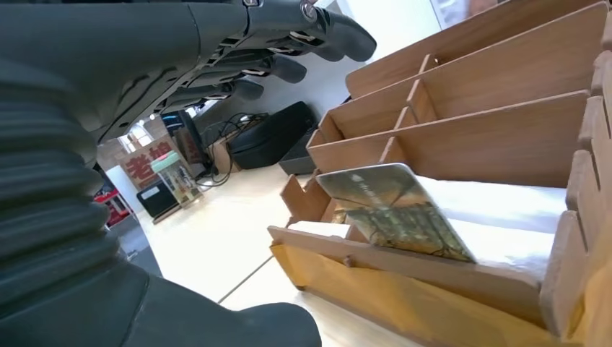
- Is the spot at (513,28) nearer than 0.1 metres to the camera or not? Write 1 for yes and 0 for no.
- 0
- Along the viewing direction, how far away is the spot at (517,44)? No need to be exact. Tell me briefly.
- Roughly 0.17 metres from the viewpoint.
- Estimate the camera's range to the spot at (514,19). No need to be exact. Tell me briefly.
- Close to 0.19 metres.
